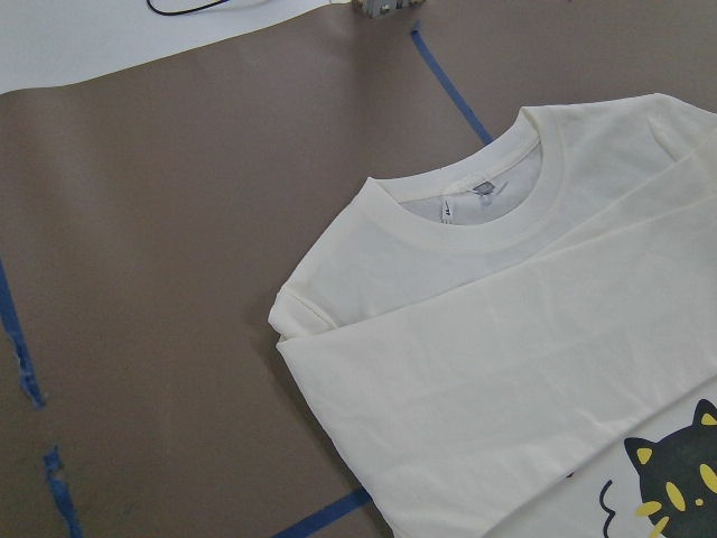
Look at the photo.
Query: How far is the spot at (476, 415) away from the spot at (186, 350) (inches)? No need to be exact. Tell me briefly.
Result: The spot at (186, 350) lies at a distance from the spot at (476, 415) of about 8 inches.
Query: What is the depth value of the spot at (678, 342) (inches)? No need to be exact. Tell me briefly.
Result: In this image, the depth of the spot at (678, 342) is roughly 16 inches.
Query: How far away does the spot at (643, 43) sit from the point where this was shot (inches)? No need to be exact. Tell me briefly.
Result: The distance between the lens and the spot at (643, 43) is 21 inches.
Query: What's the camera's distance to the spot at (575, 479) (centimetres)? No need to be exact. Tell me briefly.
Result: The range from the camera to the spot at (575, 479) is 35 centimetres.
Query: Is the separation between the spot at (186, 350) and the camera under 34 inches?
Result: Yep.
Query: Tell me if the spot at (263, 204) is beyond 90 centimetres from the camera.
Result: Nope.
